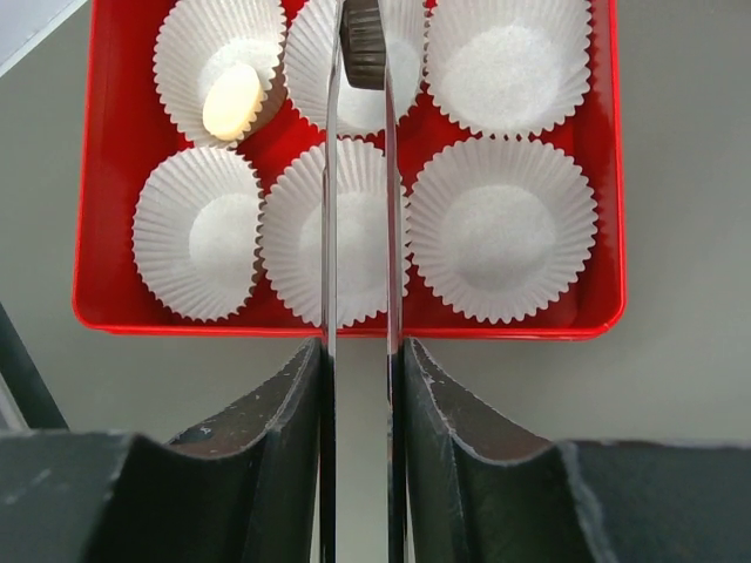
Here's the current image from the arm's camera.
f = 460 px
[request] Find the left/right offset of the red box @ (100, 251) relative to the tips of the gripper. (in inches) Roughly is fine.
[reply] left by 4
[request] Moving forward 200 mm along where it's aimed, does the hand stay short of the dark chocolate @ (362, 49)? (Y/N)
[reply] N.
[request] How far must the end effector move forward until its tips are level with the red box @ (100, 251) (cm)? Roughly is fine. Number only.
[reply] 5
